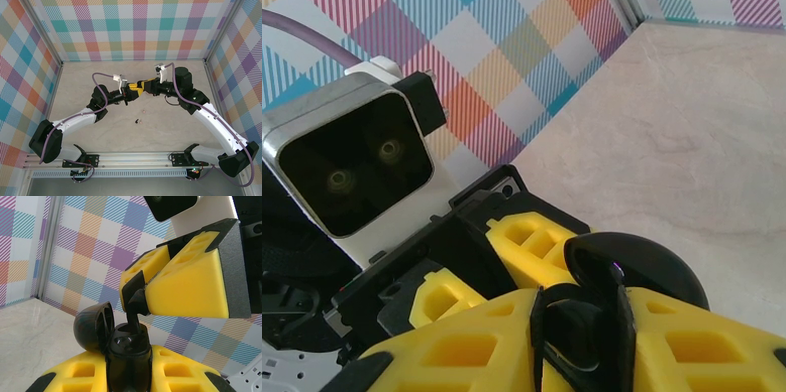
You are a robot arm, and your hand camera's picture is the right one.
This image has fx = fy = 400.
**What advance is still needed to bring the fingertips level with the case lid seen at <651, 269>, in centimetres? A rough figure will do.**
1 centimetre.

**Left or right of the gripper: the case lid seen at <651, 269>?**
Right.

